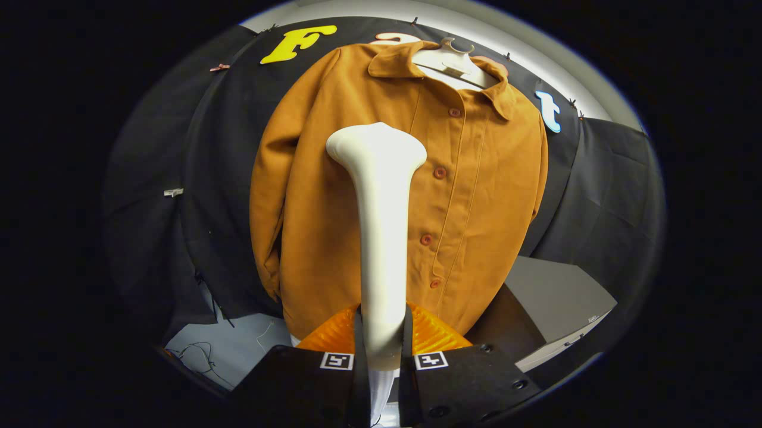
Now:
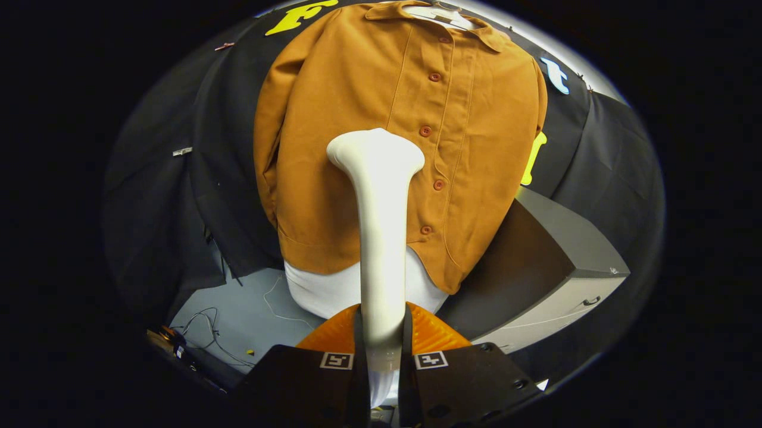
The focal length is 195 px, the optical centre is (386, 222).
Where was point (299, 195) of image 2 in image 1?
[303, 291]
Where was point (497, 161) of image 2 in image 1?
[491, 254]
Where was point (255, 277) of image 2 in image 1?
[246, 321]
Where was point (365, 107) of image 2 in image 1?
hidden
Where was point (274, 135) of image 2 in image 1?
[272, 229]
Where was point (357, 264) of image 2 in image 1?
hidden
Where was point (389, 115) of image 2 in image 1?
hidden
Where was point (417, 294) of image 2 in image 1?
hidden
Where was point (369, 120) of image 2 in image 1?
hidden
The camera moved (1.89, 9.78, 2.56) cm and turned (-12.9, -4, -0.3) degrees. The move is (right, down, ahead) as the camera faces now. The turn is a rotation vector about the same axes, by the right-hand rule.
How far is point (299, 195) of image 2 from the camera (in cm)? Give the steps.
Match in image 1: (303, 291)
Lens distortion: too large to triangulate
Depth by eye ~ 25.0 cm
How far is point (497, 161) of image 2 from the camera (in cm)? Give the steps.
Match in image 1: (491, 254)
Lens distortion: too large to triangulate
Depth by eye ~ 23.5 cm
